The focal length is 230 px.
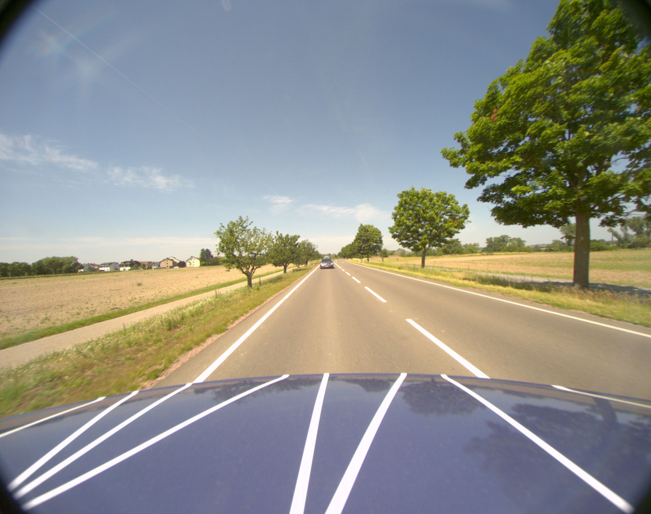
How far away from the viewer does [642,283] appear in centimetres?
1360

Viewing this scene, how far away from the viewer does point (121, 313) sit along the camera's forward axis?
12.9 m

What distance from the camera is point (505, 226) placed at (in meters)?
11.3

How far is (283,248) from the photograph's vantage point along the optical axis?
103ft

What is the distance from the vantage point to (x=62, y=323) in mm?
11850

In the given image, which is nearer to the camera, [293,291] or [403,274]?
[293,291]

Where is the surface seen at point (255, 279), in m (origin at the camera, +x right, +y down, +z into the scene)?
(-10.50, 2.93, 33.84)

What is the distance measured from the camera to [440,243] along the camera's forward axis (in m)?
22.8

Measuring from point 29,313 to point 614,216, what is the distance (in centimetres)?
3098

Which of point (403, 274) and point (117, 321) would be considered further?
point (403, 274)

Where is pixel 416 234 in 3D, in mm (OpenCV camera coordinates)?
(8990, -2544, 23058)

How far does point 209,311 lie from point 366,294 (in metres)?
6.19

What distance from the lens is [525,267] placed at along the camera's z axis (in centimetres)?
2792

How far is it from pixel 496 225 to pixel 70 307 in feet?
91.2

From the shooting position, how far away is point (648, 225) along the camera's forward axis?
24.5 ft

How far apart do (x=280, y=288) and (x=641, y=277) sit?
81.9 feet

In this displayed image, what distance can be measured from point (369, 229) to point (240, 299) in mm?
46593

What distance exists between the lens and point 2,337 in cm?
968

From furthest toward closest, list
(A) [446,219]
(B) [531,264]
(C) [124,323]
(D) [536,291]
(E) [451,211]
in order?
(B) [531,264] > (E) [451,211] > (A) [446,219] > (C) [124,323] > (D) [536,291]

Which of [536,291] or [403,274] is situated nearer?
[536,291]

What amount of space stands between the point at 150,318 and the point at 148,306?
11.3 ft

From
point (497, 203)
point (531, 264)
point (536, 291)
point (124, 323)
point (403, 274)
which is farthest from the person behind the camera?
point (531, 264)

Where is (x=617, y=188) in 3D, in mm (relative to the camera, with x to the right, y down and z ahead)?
(7498, -1830, 5892)
